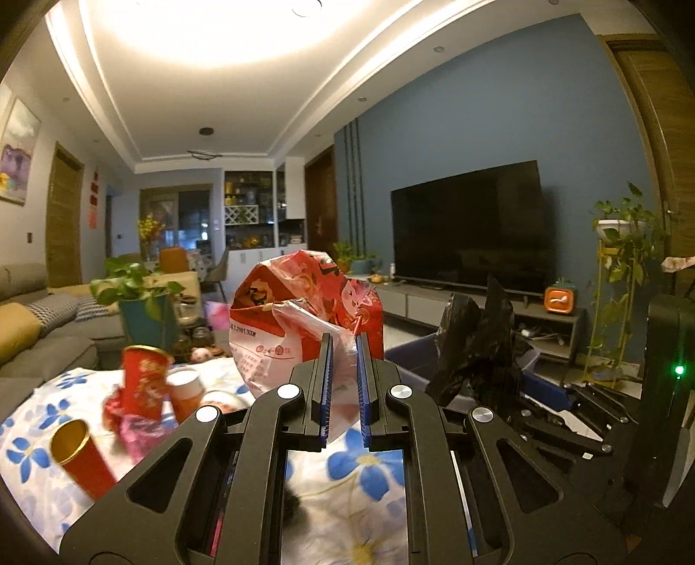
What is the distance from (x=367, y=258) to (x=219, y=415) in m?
2.820

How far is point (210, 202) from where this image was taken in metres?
4.283

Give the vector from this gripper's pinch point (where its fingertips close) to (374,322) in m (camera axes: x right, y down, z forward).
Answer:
(0.015, -0.012, 0.006)

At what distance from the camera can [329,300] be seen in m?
0.146

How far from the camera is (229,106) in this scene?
2552 mm

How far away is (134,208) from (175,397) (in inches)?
198.59

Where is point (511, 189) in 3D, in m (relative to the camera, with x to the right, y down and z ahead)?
(1.034, -0.550, 1.351)

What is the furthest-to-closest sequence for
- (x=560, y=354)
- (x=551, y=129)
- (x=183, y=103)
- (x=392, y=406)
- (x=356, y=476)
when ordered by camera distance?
(x=183, y=103) → (x=551, y=129) → (x=560, y=354) → (x=356, y=476) → (x=392, y=406)

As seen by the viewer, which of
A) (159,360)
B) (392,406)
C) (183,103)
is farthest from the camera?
(183,103)

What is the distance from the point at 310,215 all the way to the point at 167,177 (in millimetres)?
2846

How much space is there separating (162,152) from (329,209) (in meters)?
3.075

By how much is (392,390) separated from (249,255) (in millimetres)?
4935

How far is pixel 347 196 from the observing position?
3288mm

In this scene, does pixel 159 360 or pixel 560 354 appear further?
pixel 560 354

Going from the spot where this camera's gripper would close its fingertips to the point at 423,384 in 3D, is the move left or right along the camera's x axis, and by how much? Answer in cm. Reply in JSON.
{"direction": "right", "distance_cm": 10.8}

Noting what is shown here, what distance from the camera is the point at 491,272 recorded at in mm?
1583

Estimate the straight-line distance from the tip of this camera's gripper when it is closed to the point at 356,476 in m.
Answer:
0.171

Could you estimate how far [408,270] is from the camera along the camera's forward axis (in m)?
2.293

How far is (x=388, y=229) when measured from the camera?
268.6cm

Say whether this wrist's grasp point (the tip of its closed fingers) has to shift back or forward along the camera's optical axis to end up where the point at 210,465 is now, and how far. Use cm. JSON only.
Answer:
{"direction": "back", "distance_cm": 8.3}

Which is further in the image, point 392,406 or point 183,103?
point 183,103

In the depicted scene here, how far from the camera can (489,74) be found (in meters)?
1.354

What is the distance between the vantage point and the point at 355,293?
0.495 ft

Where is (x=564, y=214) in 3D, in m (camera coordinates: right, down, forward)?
(1.326, -0.385, 1.162)

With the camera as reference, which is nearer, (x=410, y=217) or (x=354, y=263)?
(x=410, y=217)

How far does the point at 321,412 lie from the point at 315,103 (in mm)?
3515

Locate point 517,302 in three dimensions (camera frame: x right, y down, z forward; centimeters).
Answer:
(105.1, 15.1, 138.0)
